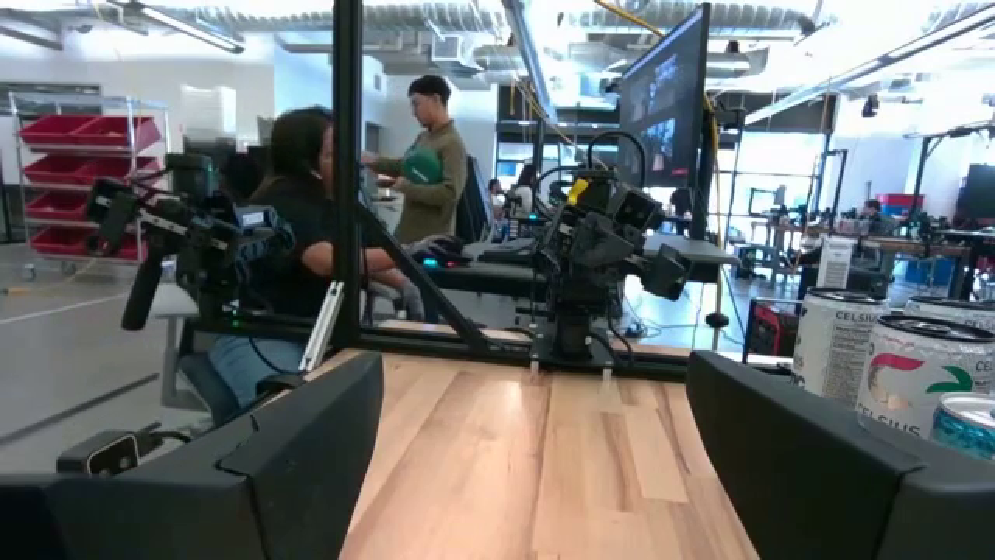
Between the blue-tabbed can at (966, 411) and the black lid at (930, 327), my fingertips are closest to the blue-tabbed can.
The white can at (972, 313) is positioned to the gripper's right.
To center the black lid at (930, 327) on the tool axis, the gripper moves 9.8 inches right and 2.9 inches down.
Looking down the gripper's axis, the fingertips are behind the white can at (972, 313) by 9.4 inches.
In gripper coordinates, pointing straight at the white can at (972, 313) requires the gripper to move down.
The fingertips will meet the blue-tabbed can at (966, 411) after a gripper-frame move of 8.3 inches right, 3.3 inches down and 4.1 inches forward.
